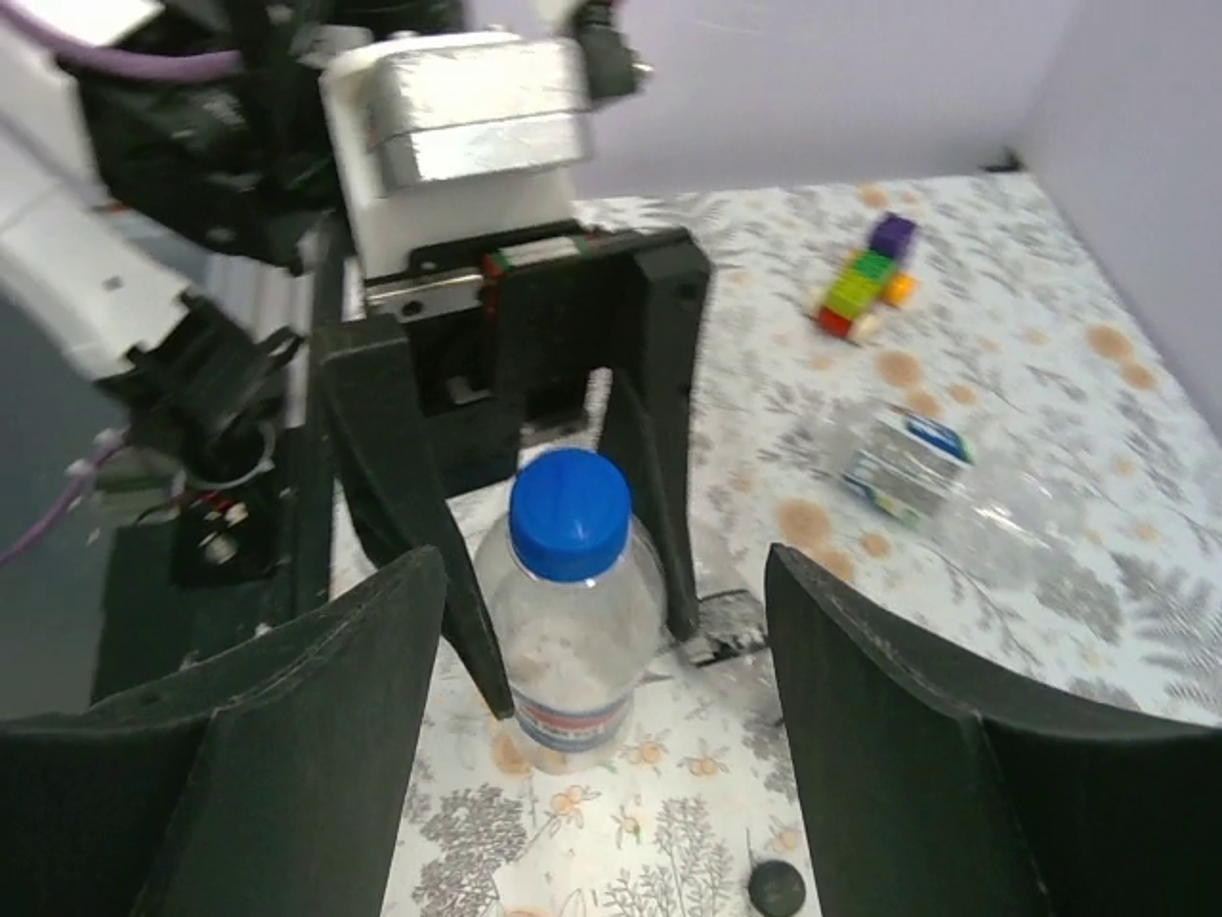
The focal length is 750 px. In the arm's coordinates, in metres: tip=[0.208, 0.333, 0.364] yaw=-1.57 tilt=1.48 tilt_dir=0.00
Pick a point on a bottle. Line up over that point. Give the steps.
Bottle: pixel (566, 564)
Spot straight below the gripper: (594, 693)
Offset right in the image ≈ -0.008 m
Offset up in the image ≈ 0.013 m
Image right, in the arm's axes = (cos(yaw), sin(yaw)) = (cos(-1.57), sin(-1.57)) = (0.001, -1.000)
Image up, in the arm's axes = (-sin(yaw), cos(yaw)) = (1.000, 0.001)
Move = offset right * image right + offset up * image up = -0.008 * (0.001, -1.000) + 0.013 * (1.000, 0.001) = (0.013, 0.008) m
New position = tip + move = (0.208, 0.333) + (0.013, 0.008) = (0.221, 0.341) m
Length of the move = sqrt(0.013^2 + 0.008^2) = 0.015 m
Lined up before the move (within 0.02 m)? 0.015 < 0.02, so yes
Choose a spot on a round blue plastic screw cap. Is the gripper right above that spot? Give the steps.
Round blue plastic screw cap: pixel (569, 501)
Spot straight below the gripper: (594, 693)
Offset right in the image ≈ -0.008 m
Offset up in the image ≈ 0.027 m
Image right, in the arm's axes = (cos(yaw), sin(yaw)) = (cos(-1.57), sin(-1.57)) = (0.001, -1.000)
Image up, in the arm's axes = (-sin(yaw), cos(yaw)) = (1.000, 0.001)
Move = offset right * image right + offset up * image up = -0.008 * (0.001, -1.000) + 0.027 * (1.000, 0.001) = (0.027, 0.008) m
New position = tip + move = (0.208, 0.333) + (0.027, 0.008) = (0.235, 0.341) m
Length of the move = sqrt(0.027^2 + 0.008^2) = 0.028 m
Lined up (within 0.02 m)? 0.028 >= 0.02, so no
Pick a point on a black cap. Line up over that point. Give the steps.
Black cap: pixel (778, 887)
Spot straight below the gripper: (594, 693)
Offset right in the image ≈ 0.109 m
Offset up in the image ≈ -0.024 m
Image right, in the arm's axes = (cos(yaw), sin(yaw)) = (cos(-1.57), sin(-1.57)) = (0.001, -1.000)
Image up, in the arm's axes = (-sin(yaw), cos(yaw)) = (1.000, 0.001)
Move = offset right * image right + offset up * image up = 0.109 * (0.001, -1.000) + (-0.024) * (1.000, 0.001) = (-0.024, -0.109) m
New position = tip + move = (0.208, 0.333) + (-0.024, -0.109) = (0.184, 0.224) m
Length of the move = sqrt((-0.024)^2 + (-0.109)^2) = 0.112 m
Lined up before the move (within 0.02 m)? 0.112 >= 0.02, so no
